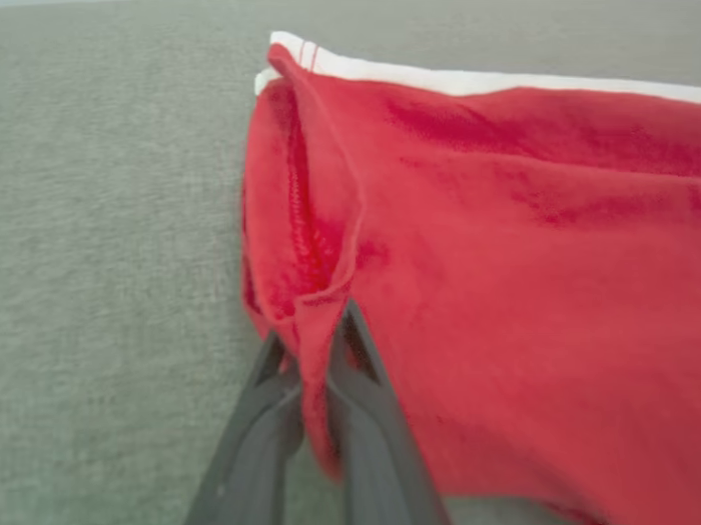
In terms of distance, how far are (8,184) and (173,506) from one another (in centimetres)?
11.9

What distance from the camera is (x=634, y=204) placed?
0.17 m

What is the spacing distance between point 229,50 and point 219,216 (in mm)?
114

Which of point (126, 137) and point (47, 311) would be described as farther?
point (126, 137)

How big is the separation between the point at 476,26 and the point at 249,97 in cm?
15.0

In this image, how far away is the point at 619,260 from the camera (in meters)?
0.15

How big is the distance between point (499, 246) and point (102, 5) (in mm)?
241

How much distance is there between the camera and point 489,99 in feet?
0.63

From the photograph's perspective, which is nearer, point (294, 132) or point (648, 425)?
point (648, 425)

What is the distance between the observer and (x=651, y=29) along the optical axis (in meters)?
0.32

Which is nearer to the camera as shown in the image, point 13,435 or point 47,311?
point 13,435

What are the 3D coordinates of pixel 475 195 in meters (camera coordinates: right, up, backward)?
(0.041, 0.022, -0.166)

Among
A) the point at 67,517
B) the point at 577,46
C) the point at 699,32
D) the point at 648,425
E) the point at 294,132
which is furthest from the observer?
the point at 699,32

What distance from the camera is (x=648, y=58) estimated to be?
0.915 feet

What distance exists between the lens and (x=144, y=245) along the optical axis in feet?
0.46

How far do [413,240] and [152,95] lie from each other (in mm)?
123

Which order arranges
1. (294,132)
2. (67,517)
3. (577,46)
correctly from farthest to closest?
(577,46), (294,132), (67,517)

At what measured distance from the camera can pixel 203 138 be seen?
0.17 meters

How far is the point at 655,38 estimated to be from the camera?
30.6cm

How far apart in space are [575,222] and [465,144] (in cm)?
4.8

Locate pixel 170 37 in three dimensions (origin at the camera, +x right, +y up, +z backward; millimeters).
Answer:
(-85, 107, -229)

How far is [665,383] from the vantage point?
0.12m

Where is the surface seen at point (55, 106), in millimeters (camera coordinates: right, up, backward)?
(-113, 60, -180)
